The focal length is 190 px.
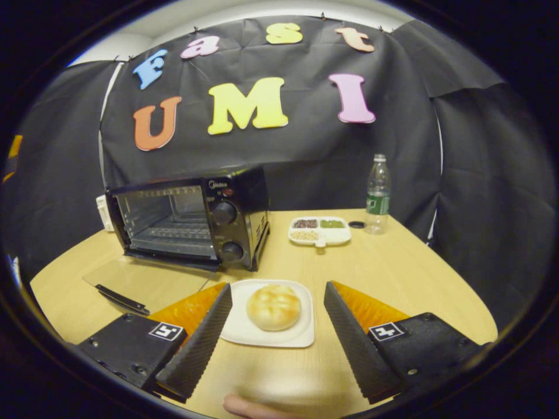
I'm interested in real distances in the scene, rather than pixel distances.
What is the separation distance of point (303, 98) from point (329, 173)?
1.278ft

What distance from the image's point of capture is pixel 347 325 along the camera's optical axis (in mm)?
83

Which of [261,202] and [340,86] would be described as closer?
[261,202]

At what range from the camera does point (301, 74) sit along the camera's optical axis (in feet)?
2.018

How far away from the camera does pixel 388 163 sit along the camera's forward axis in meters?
0.669

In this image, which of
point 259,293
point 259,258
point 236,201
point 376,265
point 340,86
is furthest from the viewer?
point 340,86

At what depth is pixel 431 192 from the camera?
0.654 metres

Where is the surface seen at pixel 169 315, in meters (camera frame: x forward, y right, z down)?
(0.080, -0.068, 0.074)

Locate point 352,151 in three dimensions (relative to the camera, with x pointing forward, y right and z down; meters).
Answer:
(0.677, 0.295, -0.267)

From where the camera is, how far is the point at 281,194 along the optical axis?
74.5 cm

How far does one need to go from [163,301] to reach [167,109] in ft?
3.069

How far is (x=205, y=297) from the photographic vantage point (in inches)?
4.55

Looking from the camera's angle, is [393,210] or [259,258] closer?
[259,258]

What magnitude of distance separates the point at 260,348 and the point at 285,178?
656 mm

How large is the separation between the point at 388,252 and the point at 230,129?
75.7cm

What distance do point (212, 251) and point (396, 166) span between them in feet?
2.551

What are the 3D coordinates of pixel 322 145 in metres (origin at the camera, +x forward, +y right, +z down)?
(0.683, 0.172, -0.287)

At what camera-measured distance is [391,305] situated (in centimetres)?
20.7

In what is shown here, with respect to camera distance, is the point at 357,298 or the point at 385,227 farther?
the point at 385,227

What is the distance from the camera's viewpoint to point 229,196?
274 millimetres

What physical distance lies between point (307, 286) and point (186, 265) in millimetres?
237

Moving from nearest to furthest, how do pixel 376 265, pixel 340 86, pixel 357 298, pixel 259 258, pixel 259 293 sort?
1. pixel 357 298
2. pixel 259 293
3. pixel 376 265
4. pixel 259 258
5. pixel 340 86

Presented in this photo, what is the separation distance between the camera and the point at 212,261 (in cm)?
33.0
